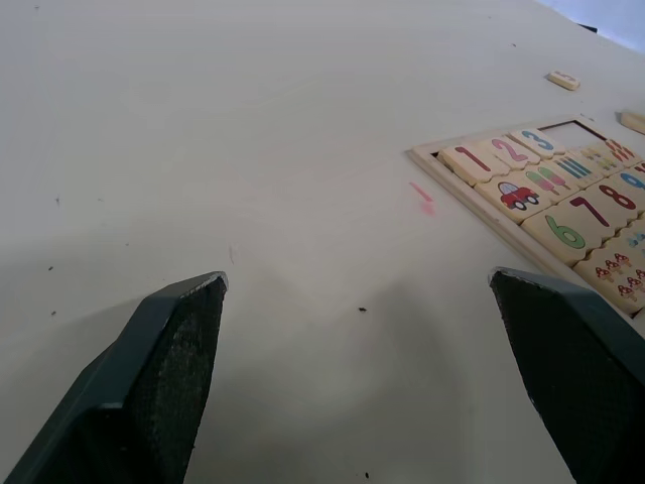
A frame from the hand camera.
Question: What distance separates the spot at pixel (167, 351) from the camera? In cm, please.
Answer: around 6.5 centimeters

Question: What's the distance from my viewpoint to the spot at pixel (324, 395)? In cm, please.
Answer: around 10.2 centimeters

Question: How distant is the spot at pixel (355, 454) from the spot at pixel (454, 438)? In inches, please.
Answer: around 1.1 inches

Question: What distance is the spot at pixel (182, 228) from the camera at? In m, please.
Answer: around 0.128 meters

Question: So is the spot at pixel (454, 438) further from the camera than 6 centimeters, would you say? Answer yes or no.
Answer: yes

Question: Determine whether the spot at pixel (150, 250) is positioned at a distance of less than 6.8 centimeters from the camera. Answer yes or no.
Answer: no

